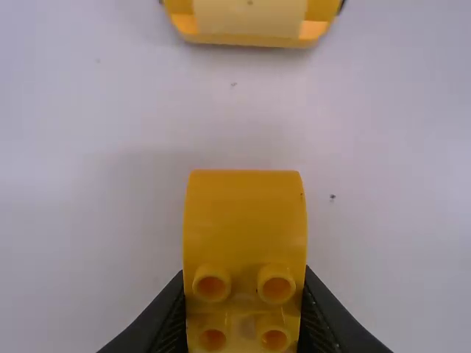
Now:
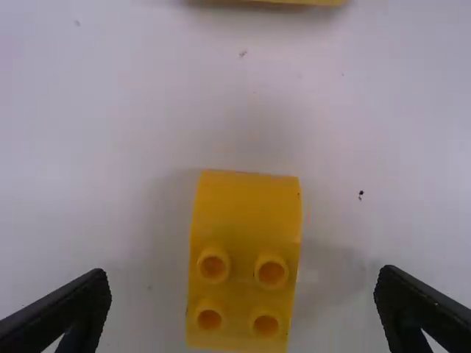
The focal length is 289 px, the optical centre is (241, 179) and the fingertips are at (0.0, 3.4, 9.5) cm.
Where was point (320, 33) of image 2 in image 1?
[297, 68]
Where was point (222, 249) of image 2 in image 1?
[221, 267]
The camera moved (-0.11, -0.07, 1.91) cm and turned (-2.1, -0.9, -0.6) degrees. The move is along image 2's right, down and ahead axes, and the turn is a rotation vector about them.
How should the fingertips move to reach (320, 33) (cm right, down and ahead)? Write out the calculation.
Match in image 1: (297, 68)
Lens distortion: small
Without the rotation = (297, 68) rotated by (2.1, 0.9, 0.6) degrees = (304, 56)
Shift in y = 56 - 33 = 23 px
Pixels from centre = 56 - 179 = -123 px
Depth = (focal length × move down - pixels from centre × move ahead) / shift = (289 × (-0.07) - (-123) × 1.91) / 23 = (-20.23 - (-234.93)) / 23 = 214.7 / 23 = 9.3 cm
Right of the camera = (x - centre x) × depth / focal length = (320 - 241) × 9.3 / 289 = 2.5 cm
Down from the camera = (y - centre y) × depth / focal length = (33 - 179) × 9.3 / 289 = -4.7 cm
Offset = (right, down, depth) - fingertips = (2.5, -4.7, 9.3) - (0.0, 3.4, 9.5) = (2.5, -8.1, -0.2) cm
Would closing now pinch that exact spot? no
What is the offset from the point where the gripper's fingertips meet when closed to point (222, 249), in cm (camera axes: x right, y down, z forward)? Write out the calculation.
Match in image 1: (221, 267)
Lens distortion: small
Without the rotation = (221, 267) rotated by (2.1, 0.9, 0.6) degrees = (225, 255)
Shift in y = 255 - 249 = 6 px, too small to triangulate
Estimated depth ≈ 7.9 cm
Right of the camera = (x - centre x) × depth / focal length = (222 - 241) × 7.9 / 289 = -0.5 cm
Down from the camera = (y - centre y) × depth / focal length = (249 - 179) × 7.9 / 289 = 1.9 cm
Offset = (right, down, depth) - fingertips = (-0.5, 1.9, 7.9) - (0.0, 3.4, 9.5) = (-0.5, -1.5, -1.6) cm
Would closing now pinch that exact spot? no
